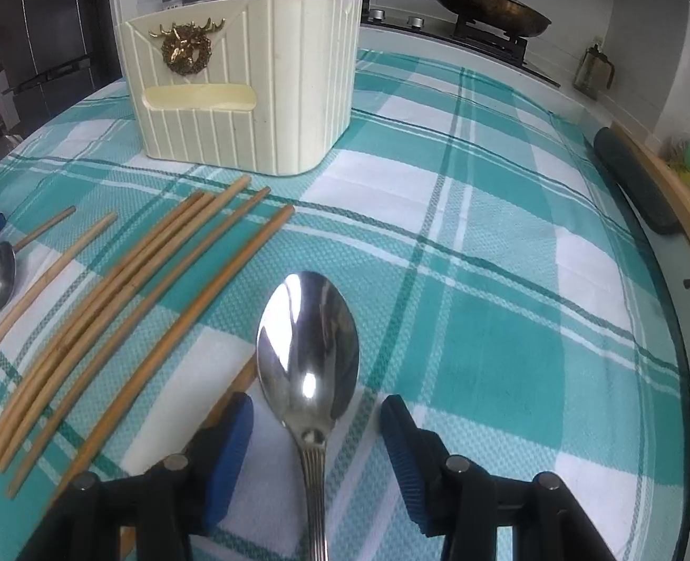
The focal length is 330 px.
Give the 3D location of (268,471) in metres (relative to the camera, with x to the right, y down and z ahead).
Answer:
(-0.027, 0.069, 0.101)

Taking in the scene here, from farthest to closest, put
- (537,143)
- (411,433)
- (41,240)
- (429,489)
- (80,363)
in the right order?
(537,143), (41,240), (80,363), (411,433), (429,489)

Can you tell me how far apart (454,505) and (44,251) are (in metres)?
0.262

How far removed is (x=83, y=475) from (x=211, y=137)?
0.207 m

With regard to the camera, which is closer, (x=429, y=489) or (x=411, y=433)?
(x=429, y=489)

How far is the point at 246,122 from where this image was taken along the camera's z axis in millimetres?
179

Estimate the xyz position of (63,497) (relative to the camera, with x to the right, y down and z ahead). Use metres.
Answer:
(-0.069, 0.052, 0.043)

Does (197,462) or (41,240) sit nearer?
(197,462)

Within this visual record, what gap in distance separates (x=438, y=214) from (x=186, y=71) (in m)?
0.185

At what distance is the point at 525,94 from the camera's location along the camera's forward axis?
46.3 cm

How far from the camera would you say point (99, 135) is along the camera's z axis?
25.7 centimetres

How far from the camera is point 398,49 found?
49.1 centimetres

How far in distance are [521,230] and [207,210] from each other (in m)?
0.208

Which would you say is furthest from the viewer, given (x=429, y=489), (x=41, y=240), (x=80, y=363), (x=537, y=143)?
(x=537, y=143)

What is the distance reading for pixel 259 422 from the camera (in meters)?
0.112

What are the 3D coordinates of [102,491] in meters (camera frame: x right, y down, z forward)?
(-0.061, 0.053, 0.052)

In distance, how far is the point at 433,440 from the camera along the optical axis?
0.275 ft

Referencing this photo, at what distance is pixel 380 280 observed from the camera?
0.531 ft

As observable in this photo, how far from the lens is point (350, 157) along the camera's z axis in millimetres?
234

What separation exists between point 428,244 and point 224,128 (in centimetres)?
14.8

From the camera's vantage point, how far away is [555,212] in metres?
0.233

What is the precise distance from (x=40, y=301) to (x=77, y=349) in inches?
2.31
